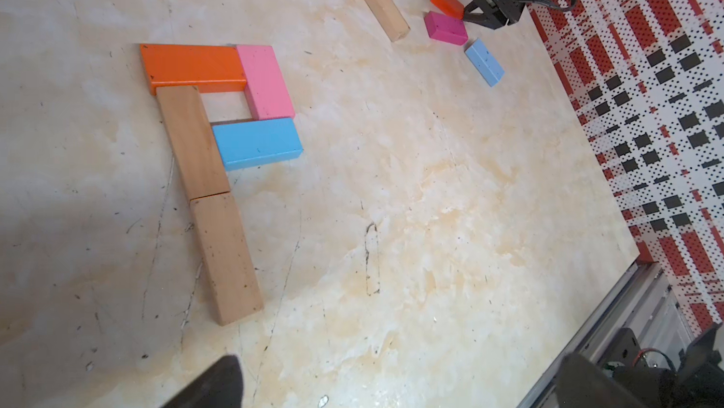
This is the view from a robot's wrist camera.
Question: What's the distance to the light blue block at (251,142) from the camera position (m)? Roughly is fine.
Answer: 0.24m.

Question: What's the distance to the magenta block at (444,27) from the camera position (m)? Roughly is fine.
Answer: 0.42m.

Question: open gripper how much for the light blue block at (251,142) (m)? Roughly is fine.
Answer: 0.03m.

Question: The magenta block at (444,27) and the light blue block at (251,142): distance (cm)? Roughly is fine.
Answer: 29cm.

